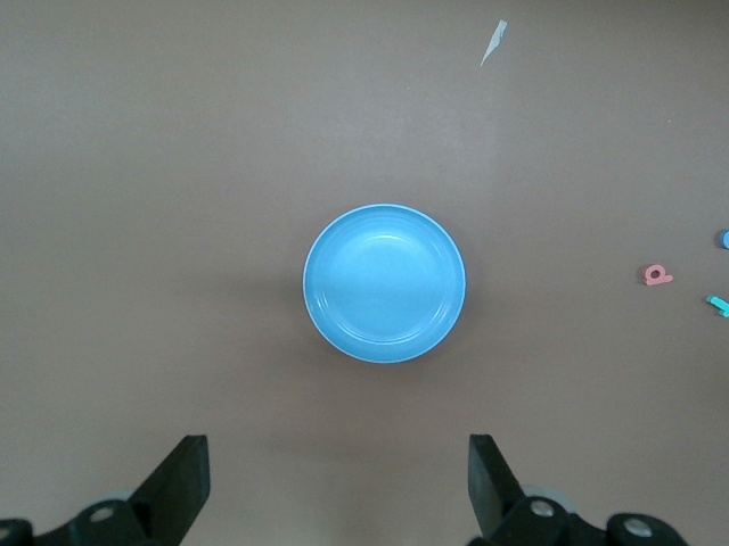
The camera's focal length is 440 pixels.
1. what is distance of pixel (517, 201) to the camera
About 537 mm.
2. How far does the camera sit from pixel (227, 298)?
It's 571 mm away.
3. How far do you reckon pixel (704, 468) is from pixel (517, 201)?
444 mm
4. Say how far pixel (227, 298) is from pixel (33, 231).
roughly 264 mm
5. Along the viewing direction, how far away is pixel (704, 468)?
Looks like 589 mm.
